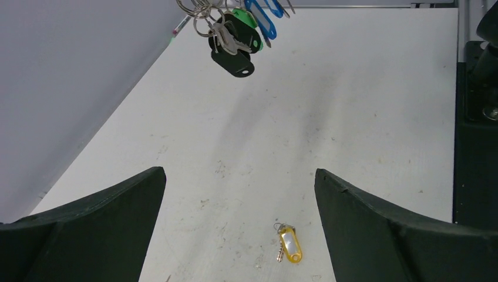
Question: State the lateral offset of the yellow-tagged key near (x=286, y=230) with respect to the gripper tips. [cm]
Answer: 6.1 centimeters right.

Question: What's the forward offset of the yellow-tagged key near (x=286, y=230) from the fingertips along the tool axis, in cm?
Answer: About 5.7 centimeters.

